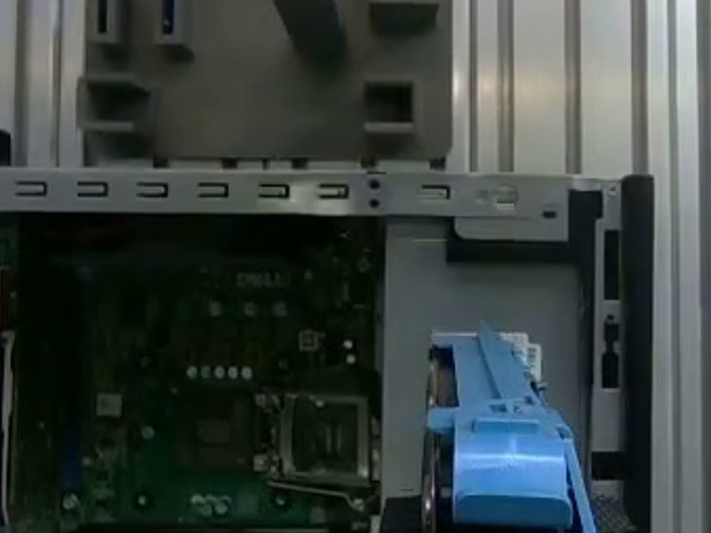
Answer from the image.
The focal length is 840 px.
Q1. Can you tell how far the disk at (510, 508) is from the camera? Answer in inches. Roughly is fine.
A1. about 5 in

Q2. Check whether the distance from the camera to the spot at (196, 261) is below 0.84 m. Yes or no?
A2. yes

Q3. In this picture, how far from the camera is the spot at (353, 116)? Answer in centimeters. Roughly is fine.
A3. about 47 cm

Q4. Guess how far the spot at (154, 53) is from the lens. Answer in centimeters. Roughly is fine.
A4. about 48 cm

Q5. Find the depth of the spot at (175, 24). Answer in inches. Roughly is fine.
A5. about 18 in

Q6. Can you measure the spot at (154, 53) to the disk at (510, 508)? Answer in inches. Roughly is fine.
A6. about 16 in

